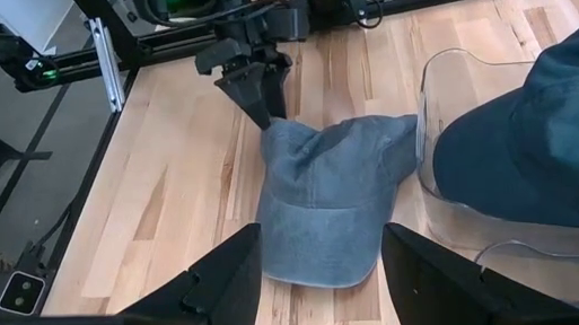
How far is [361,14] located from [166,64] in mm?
359

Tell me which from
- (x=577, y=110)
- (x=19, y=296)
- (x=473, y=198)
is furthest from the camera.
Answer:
(x=19, y=296)

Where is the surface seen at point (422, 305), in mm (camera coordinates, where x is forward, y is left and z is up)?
(78, -29, -31)

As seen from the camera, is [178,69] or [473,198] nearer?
[473,198]

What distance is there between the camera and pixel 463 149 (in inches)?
13.27

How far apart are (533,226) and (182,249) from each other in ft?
1.234

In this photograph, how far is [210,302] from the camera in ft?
0.198

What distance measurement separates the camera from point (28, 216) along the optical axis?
177.5 centimetres

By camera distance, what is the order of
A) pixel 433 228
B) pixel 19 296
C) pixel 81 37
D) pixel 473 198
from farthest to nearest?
pixel 81 37 > pixel 19 296 > pixel 433 228 > pixel 473 198

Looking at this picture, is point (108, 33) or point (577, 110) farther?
point (108, 33)

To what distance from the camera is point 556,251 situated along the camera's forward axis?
1.058 feet

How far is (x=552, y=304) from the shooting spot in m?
0.059

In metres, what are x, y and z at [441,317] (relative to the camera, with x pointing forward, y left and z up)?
(0.071, -0.030, -0.031)

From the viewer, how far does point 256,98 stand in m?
0.431

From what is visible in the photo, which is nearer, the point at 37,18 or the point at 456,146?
the point at 456,146

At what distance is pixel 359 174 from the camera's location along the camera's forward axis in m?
0.360

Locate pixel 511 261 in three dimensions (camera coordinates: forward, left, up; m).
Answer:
(0.329, -0.205, -0.091)

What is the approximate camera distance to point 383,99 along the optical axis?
19.05 inches

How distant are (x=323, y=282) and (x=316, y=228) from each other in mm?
51

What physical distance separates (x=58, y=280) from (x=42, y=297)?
0.025 metres

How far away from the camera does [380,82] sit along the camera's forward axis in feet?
1.646

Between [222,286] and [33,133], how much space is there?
262.9cm

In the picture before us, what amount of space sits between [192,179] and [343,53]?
11.49 inches
